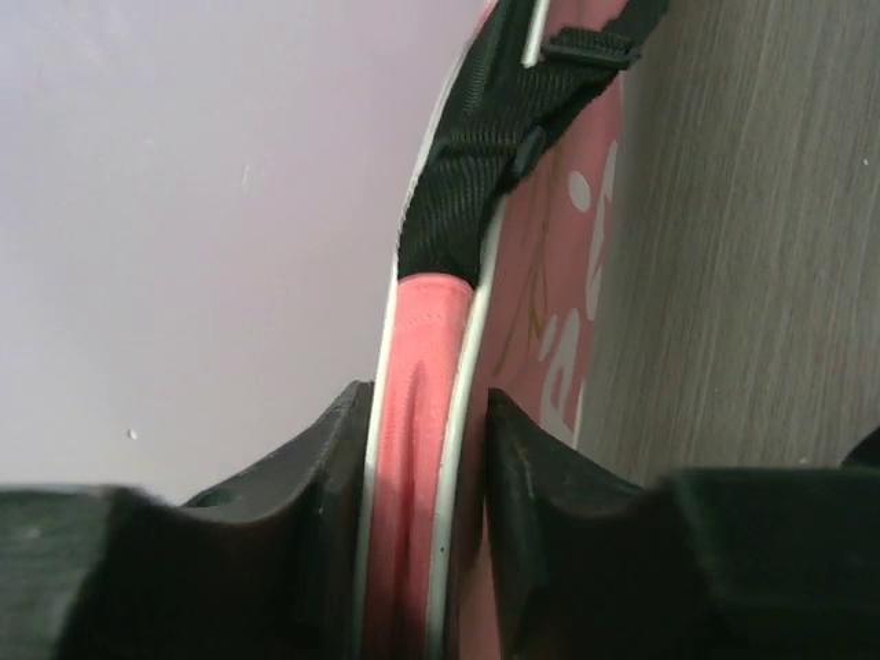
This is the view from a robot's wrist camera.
(1) is the black webbing strap @ (x=477, y=161) more right than the gripper fingers
Write 1 for yes and 0 for no.
Solution: 1
(2) Do we move right or left to line up with the pink SPORT bag @ (x=530, y=116)?
Solution: Right.
(3) By how much should the gripper move forward to bring its tips level with the black webbing strap @ (x=477, y=161) (meters)?
Solution: 0.005 m.
